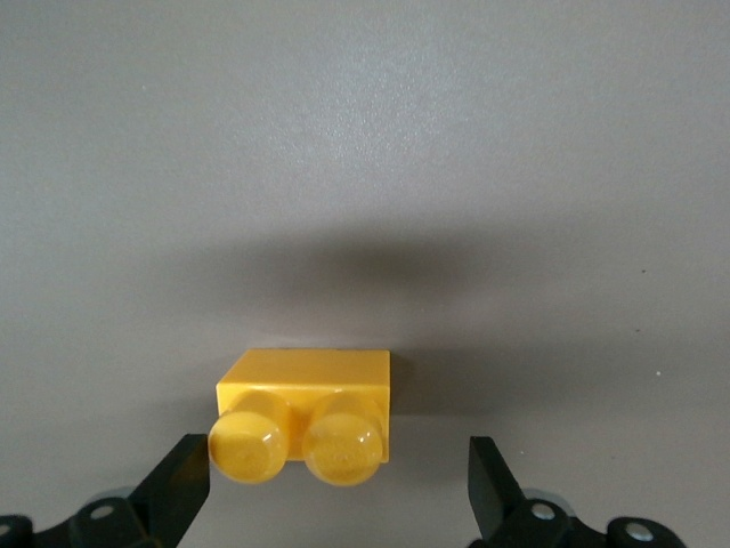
> For alignment with the yellow block, what lateral step should the arm take, in centimeters?
left by 0.9
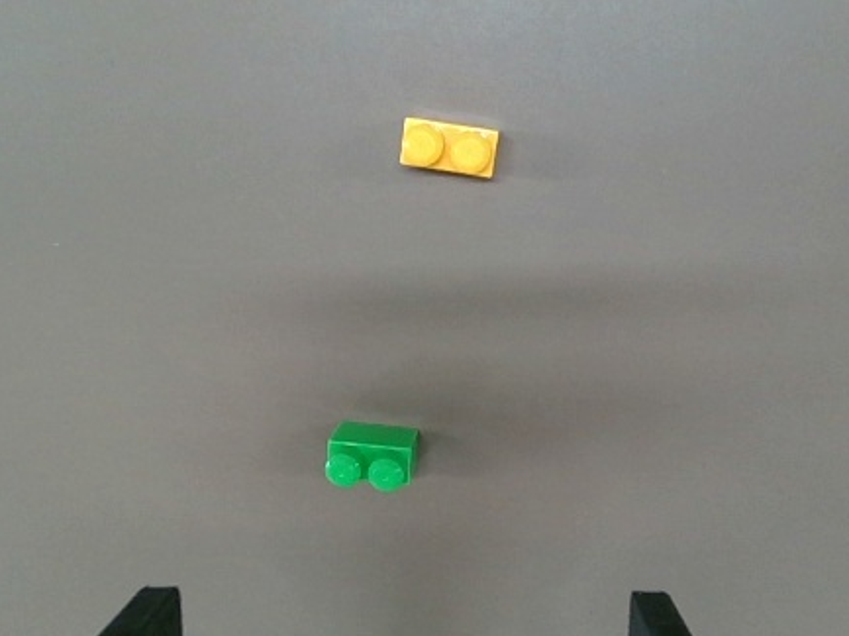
> For alignment with the block at (365, 450), what lateral step should the arm take, in centimeters?
left by 5.8
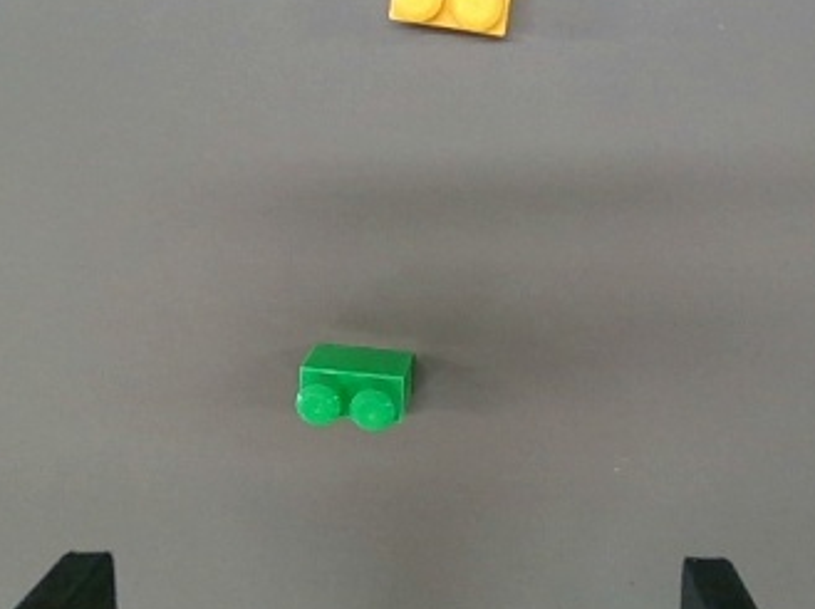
> For alignment with the block at (348, 380), what lateral step should the arm take, in centimeters?
left by 5.8
